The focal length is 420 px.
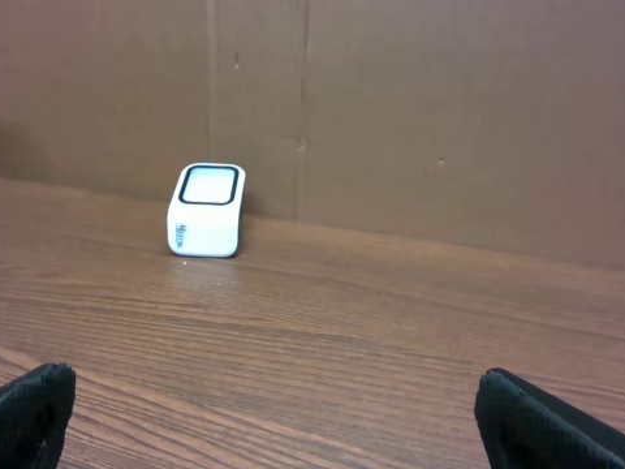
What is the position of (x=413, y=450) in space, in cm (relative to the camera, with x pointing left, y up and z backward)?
(-7.0, -15.1, -30.2)

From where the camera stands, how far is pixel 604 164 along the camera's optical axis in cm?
53.7

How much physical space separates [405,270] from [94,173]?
21.85 inches

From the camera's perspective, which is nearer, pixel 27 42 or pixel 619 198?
pixel 619 198

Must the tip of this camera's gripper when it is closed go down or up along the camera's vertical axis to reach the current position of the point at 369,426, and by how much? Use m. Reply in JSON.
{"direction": "down", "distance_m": 0.107}

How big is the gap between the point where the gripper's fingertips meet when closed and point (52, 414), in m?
0.047

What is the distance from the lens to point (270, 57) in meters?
0.572

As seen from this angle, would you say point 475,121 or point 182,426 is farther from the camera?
point 475,121

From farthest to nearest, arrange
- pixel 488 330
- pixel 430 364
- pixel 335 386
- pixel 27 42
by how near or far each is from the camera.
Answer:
pixel 27 42 → pixel 488 330 → pixel 430 364 → pixel 335 386

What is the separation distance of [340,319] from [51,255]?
36.8cm

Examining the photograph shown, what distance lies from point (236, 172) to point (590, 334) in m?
0.443

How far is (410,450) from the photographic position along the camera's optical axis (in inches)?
11.87

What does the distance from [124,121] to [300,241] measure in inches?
13.97

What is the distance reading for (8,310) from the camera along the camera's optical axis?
400 mm

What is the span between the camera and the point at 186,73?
1.994 feet

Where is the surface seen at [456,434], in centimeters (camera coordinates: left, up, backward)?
(-10.4, -14.6, -31.7)

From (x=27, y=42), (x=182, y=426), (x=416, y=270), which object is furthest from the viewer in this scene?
(x=27, y=42)

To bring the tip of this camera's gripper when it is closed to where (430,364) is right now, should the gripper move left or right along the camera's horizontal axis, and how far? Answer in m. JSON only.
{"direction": "right", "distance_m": 0.112}

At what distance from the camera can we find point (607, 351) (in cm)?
42.6

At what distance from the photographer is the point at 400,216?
0.621 metres

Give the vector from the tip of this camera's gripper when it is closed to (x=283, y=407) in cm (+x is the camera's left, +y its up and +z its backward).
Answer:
(1.5, -9.8, -23.0)

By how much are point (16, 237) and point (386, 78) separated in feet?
1.765

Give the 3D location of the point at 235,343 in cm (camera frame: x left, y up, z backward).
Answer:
(7.2, -10.1, -38.8)

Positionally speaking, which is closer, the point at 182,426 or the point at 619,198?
the point at 182,426

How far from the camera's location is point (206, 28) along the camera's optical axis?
57.5cm

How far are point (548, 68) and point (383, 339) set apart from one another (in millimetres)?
370

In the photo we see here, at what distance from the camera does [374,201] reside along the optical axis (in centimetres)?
62.1
